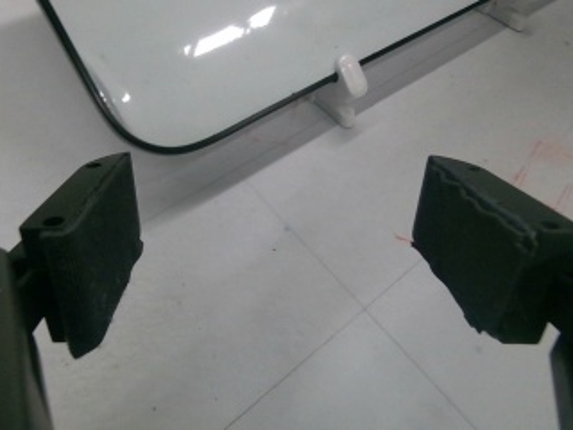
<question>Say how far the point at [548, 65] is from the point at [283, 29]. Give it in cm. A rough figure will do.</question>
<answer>~20 centimeters</answer>
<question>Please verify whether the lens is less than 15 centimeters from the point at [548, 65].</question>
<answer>no</answer>
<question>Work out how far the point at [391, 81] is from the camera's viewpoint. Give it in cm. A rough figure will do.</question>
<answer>~25 centimeters</answer>
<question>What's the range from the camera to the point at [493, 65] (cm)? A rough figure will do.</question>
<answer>~27 centimeters</answer>
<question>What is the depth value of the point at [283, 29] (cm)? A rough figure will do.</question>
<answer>~19 centimeters</answer>
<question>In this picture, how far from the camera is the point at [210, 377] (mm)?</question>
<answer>~147 millimeters</answer>
